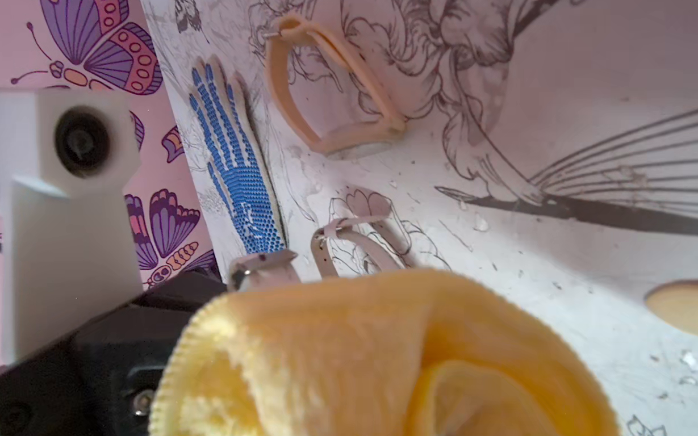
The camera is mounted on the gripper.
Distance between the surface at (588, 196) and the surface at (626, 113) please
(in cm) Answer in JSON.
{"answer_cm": 2.5}
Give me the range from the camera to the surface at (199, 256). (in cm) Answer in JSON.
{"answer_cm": 64.5}
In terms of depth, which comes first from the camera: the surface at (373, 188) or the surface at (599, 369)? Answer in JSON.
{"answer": "surface at (599, 369)"}
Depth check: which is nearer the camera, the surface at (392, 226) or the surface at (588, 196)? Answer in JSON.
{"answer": "surface at (588, 196)"}
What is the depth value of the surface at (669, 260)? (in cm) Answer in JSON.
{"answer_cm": 10.5}
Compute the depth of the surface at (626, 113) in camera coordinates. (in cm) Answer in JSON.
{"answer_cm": 10.1}
